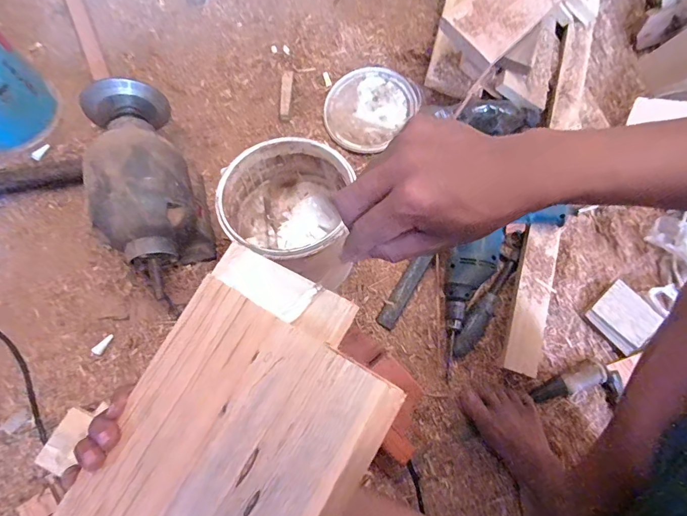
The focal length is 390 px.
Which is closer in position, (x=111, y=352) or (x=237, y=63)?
(x=111, y=352)

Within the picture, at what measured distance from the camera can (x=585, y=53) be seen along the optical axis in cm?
79.1

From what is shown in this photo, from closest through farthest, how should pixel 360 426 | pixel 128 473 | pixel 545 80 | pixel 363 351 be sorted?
pixel 360 426, pixel 128 473, pixel 363 351, pixel 545 80

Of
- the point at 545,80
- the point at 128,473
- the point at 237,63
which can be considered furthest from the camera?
the point at 237,63

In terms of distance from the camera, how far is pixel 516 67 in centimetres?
71.3

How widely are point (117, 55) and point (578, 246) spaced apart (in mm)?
986

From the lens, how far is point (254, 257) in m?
0.35

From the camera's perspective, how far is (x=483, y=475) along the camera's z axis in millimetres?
555

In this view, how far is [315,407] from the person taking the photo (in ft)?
0.81

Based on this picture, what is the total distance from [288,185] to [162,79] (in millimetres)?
421

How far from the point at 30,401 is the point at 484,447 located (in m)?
0.71

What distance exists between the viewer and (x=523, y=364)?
0.56m

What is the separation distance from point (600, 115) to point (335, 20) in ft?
1.95

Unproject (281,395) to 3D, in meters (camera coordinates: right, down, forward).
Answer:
(-0.041, 0.094, 0.263)

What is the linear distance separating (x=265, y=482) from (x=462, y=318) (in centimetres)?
43.7

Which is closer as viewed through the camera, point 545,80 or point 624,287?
point 624,287

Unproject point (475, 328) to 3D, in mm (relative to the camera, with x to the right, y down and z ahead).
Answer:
(215, 115, 620)

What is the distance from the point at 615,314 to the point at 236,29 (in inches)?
36.71

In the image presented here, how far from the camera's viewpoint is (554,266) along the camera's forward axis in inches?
24.72

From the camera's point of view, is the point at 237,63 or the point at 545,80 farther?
the point at 237,63

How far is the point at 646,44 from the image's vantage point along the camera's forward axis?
857 millimetres

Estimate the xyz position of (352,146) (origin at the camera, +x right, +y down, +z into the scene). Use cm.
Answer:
(2.0, -21.3, 77.3)

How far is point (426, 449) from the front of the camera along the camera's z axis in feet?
1.87
